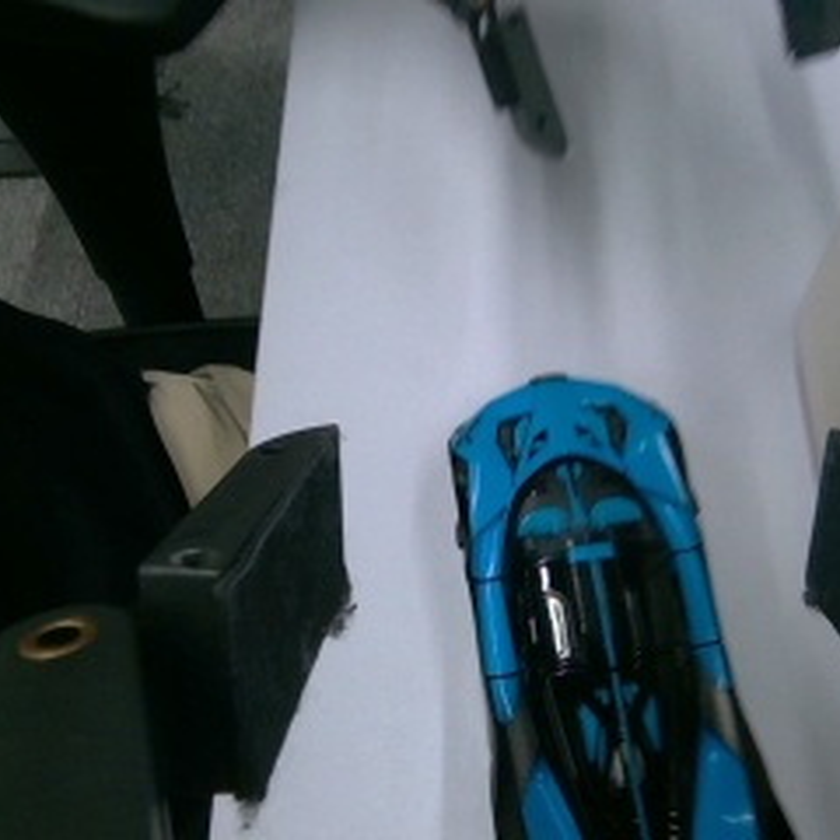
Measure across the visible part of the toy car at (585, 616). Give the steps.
Real size ≈ 6.1 cm
Opposite edges: (478, 630), (710, 601)
Size in the image = √((710 - 478)² + (630 - 601)²) = 234 px
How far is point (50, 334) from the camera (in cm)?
36.2
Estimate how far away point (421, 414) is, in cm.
25.0
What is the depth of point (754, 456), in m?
0.240
